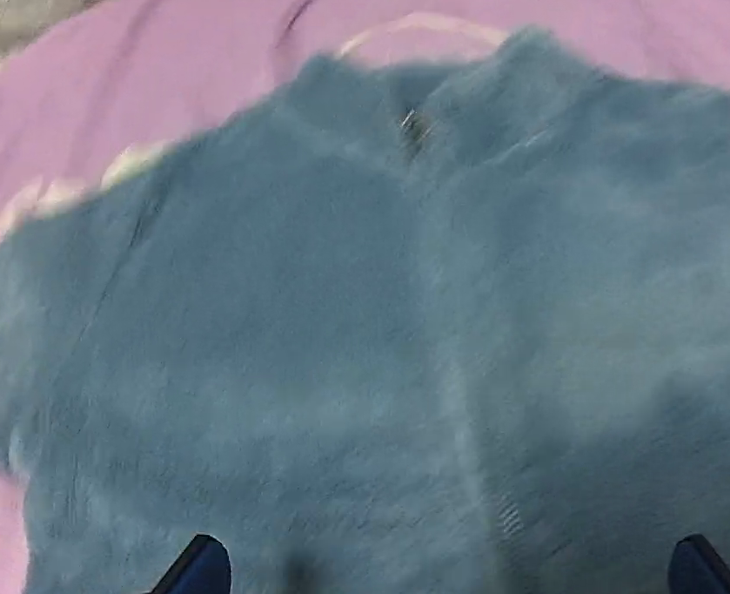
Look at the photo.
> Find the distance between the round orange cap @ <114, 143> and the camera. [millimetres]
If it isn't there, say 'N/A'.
N/A
